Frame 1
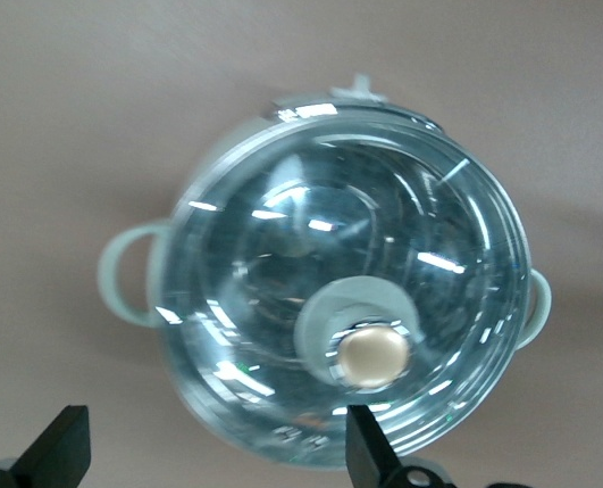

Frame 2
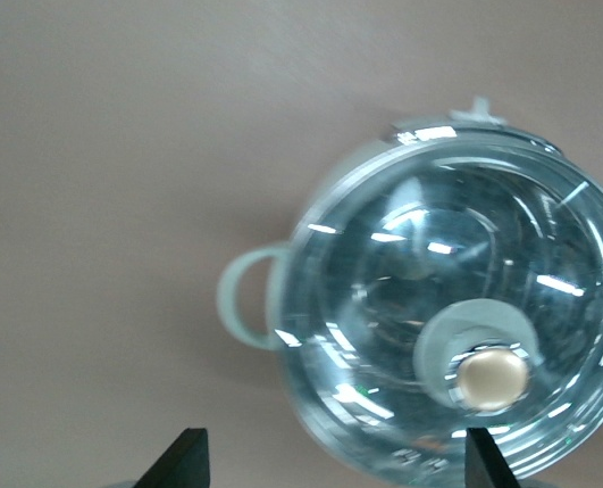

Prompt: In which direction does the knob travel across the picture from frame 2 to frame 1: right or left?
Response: left

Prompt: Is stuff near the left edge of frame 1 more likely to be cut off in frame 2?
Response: no

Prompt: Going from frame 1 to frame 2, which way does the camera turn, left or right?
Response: left

